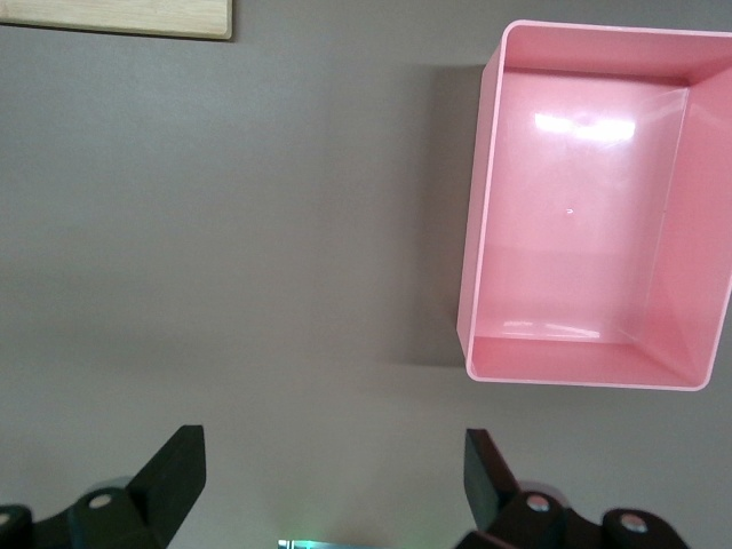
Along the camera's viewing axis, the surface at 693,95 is 463 millimeters out.
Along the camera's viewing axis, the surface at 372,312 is 522 millimeters out.
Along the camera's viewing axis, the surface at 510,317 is 523 millimeters out.
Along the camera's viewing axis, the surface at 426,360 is 535 millimeters out.
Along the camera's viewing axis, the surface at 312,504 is 577 millimeters out.
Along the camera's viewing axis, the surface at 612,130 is 477 millimeters out.
